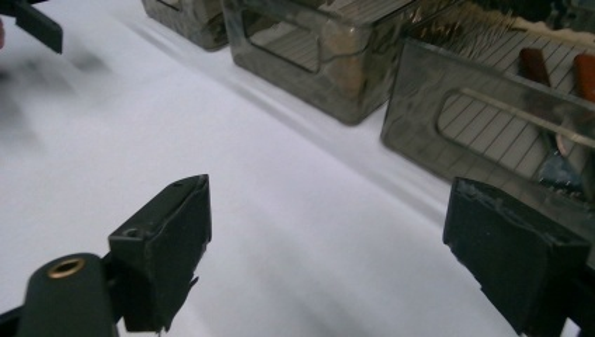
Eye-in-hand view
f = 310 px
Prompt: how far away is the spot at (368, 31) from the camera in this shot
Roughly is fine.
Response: approximately 18 cm

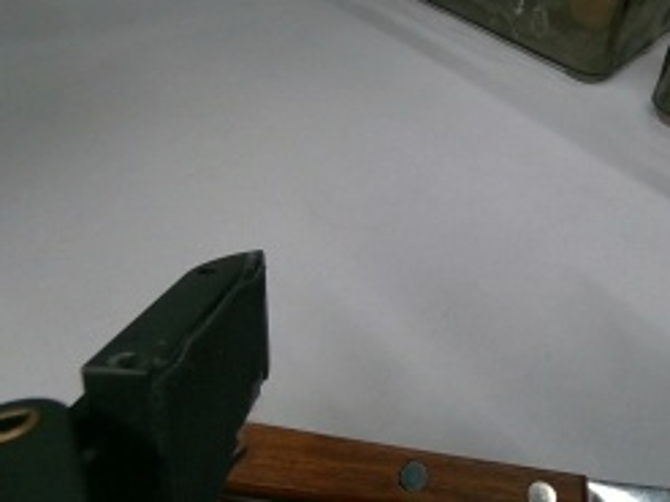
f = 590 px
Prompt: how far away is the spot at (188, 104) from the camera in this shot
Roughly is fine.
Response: approximately 24 cm

